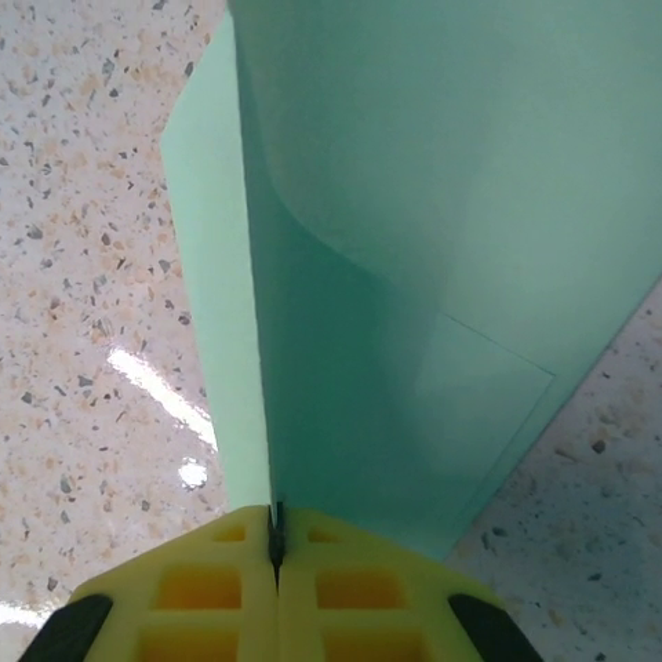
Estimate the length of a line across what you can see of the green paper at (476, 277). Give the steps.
Real span ≈ 8.5 cm
Opposite edges: (186, 277), (655, 277)
Span in pixels = 655 - 186 = 469 px
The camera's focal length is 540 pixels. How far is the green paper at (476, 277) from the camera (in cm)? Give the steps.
Depth = focal length * real span / span in pixels = 540 * 8.5 / 469 = 9.8 cm
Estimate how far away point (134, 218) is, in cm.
11.9
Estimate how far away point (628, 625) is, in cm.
8.8
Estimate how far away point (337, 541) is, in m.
0.076
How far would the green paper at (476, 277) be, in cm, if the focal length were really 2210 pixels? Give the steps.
Depth = focal length * real span / span in pixels = 2210 * 8.5 / 469 = 40.1 cm
